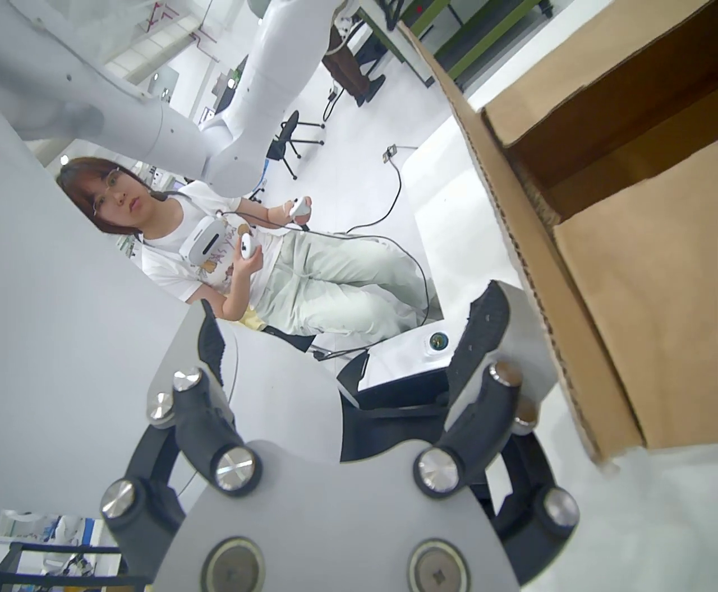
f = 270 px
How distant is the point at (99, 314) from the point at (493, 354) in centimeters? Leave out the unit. 27.5
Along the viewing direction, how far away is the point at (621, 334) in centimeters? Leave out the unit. 12.2
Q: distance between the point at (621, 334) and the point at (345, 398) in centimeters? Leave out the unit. 56.6
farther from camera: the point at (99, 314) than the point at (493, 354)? Yes.
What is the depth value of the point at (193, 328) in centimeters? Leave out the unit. 9.7
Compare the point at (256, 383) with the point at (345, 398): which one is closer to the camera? point at (256, 383)
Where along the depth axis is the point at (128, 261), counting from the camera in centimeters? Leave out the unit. 24.4
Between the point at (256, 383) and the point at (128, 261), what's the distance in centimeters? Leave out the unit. 17.1
